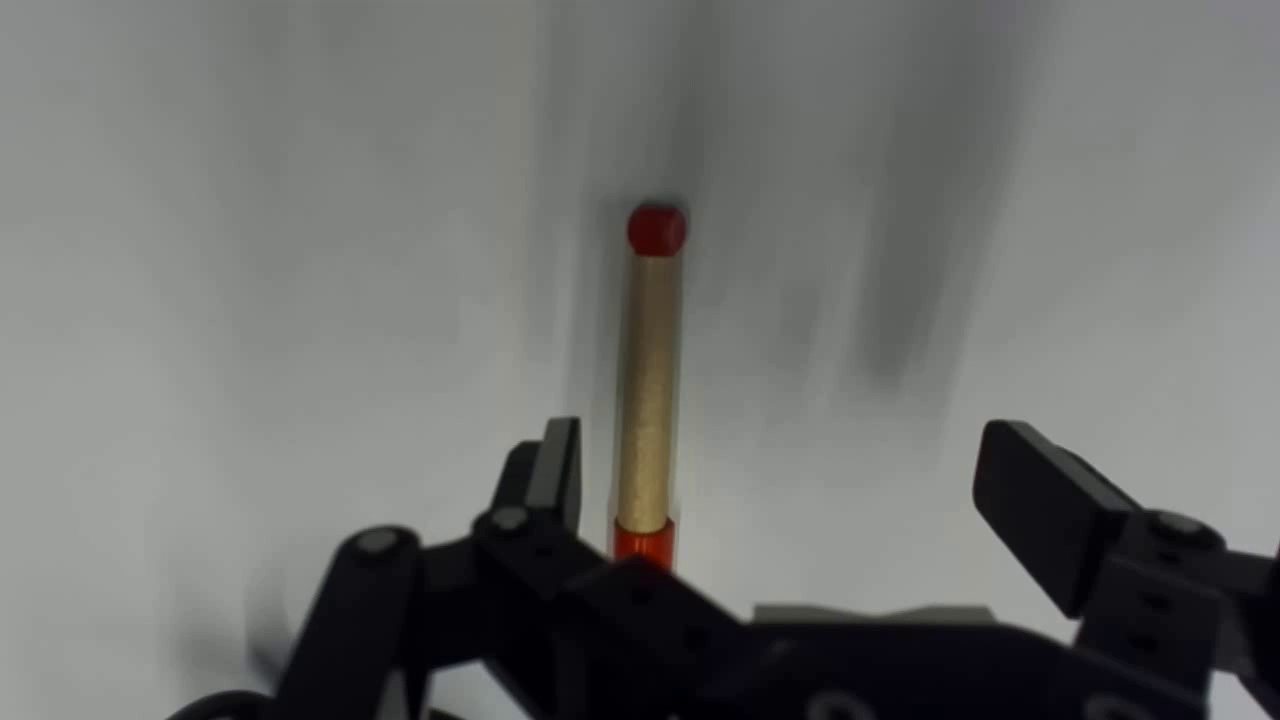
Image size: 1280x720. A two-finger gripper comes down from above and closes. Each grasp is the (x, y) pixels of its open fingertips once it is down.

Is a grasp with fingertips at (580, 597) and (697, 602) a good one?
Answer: No

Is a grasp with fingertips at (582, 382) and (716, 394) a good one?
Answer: Yes

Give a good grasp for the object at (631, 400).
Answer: [[577, 372], [718, 397]]

